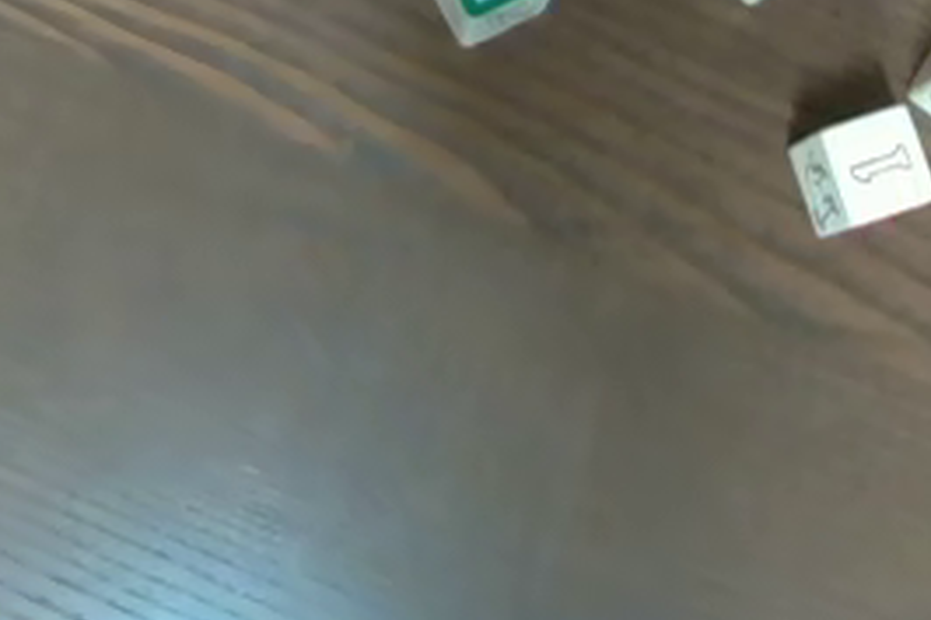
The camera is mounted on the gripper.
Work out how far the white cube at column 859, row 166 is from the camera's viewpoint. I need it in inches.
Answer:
I'd estimate 13.2 in.
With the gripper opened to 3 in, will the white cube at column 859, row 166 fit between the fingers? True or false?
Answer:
true
